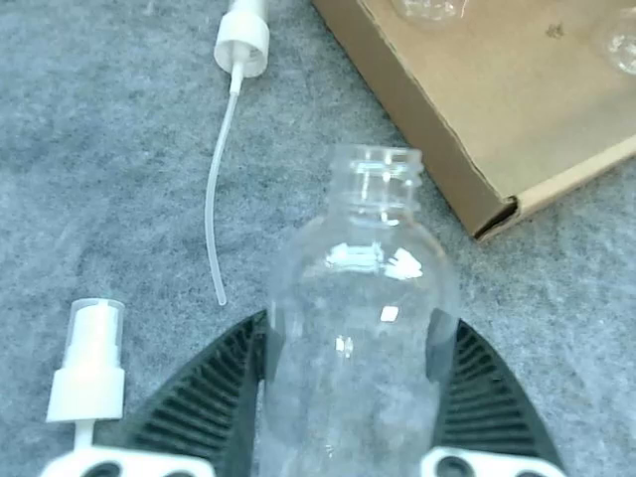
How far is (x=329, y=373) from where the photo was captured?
0.12 metres

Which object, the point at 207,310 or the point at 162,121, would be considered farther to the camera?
the point at 162,121

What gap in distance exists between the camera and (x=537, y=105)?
7.93 inches

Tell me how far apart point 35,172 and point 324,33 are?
0.14m

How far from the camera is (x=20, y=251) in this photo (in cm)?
17.9

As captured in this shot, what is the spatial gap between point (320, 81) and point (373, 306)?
0.12 metres

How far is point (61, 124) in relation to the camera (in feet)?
0.65

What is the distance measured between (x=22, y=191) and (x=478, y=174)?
18.2cm

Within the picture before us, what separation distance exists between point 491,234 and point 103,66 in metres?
0.19

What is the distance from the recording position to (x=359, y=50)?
0.19 metres

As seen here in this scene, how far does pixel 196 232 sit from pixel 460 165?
106 mm

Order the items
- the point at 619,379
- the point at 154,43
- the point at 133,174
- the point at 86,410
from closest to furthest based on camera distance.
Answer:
the point at 86,410 → the point at 619,379 → the point at 133,174 → the point at 154,43

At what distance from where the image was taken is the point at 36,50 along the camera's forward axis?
0.21 m

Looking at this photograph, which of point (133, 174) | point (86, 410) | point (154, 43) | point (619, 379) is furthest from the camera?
point (154, 43)

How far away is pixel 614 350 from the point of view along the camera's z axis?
6.68 inches

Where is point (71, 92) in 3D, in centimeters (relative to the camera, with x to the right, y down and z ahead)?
(-11.7, -6.6, 20.3)

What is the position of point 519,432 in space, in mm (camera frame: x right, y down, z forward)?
(41, 42, 98)

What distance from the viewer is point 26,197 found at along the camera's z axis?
18.7 cm

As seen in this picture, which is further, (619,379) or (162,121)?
(162,121)

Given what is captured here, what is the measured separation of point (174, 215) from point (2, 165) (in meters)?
0.08

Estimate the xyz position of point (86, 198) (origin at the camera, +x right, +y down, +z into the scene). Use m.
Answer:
(-0.101, -0.017, 0.187)

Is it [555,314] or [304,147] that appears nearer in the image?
[555,314]

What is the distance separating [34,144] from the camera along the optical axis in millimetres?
195
